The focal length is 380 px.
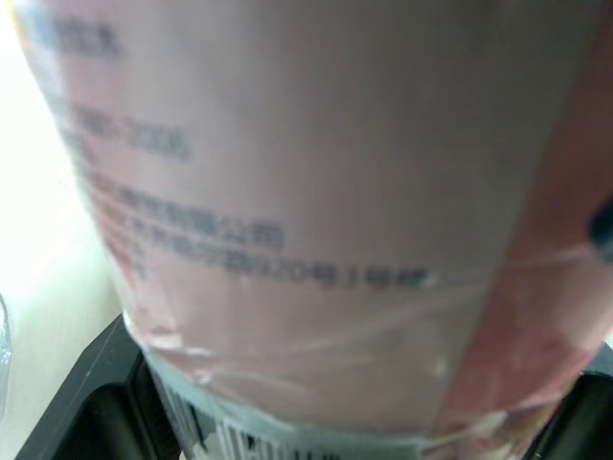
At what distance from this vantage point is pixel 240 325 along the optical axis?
0.059 m

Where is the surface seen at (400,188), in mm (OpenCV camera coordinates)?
(12, -5, 49)

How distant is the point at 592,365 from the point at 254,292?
54 millimetres

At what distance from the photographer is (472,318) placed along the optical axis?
0.056 m

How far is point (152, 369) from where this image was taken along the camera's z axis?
0.213ft

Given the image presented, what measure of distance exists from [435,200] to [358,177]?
1.1 centimetres

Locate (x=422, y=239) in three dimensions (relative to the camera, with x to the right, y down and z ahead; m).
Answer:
(0.016, 0.001, 0.052)

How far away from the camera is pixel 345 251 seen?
0.053 meters

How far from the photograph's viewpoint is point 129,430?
6.3 centimetres

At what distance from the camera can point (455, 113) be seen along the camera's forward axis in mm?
46

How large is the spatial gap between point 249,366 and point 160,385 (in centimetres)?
1.8

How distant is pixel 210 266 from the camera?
0.193 ft

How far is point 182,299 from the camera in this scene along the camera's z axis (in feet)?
0.202

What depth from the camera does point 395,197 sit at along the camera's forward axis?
0.163 ft

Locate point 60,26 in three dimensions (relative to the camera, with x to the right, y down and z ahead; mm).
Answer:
(-38, -31, 57)
